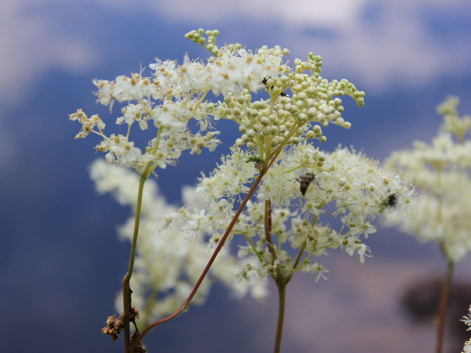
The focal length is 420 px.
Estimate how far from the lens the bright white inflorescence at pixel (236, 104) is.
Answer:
138 millimetres
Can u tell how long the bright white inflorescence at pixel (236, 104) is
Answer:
88 millimetres
